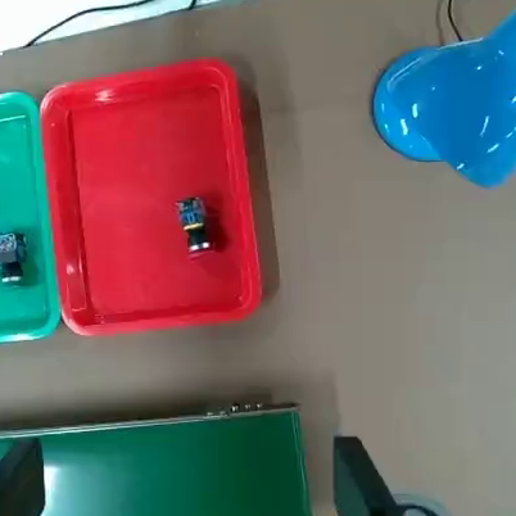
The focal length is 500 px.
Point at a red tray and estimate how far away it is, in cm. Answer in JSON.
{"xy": [143, 141], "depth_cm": 66.6}
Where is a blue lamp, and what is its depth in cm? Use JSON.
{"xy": [462, 104], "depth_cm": 32.3}
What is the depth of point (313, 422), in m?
0.64
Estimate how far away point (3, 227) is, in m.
0.69
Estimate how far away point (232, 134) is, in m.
0.62
